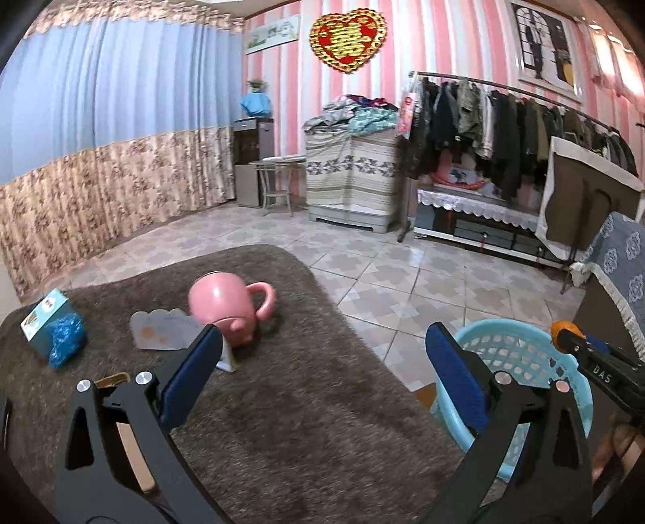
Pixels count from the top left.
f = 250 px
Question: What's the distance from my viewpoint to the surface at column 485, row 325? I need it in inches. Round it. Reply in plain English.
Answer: The distance between the lens and the surface at column 485, row 325 is 12 in.

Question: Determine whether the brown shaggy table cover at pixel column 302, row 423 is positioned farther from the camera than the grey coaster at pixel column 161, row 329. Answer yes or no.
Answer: No

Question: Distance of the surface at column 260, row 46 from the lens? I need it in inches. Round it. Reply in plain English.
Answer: The depth of the surface at column 260, row 46 is 86 in.

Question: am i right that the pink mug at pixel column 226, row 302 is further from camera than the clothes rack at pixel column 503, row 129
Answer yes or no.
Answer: No

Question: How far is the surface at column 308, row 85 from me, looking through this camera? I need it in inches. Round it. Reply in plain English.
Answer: The surface at column 308, row 85 lies at roughly 87 in from the camera.

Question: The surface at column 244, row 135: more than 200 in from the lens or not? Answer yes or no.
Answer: No

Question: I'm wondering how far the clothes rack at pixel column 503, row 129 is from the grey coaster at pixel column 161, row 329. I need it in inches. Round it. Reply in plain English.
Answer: The grey coaster at pixel column 161, row 329 and the clothes rack at pixel column 503, row 129 are 77 in apart.

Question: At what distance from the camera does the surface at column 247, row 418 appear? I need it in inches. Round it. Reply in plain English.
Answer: The surface at column 247, row 418 appears at a camera distance of 7 in.

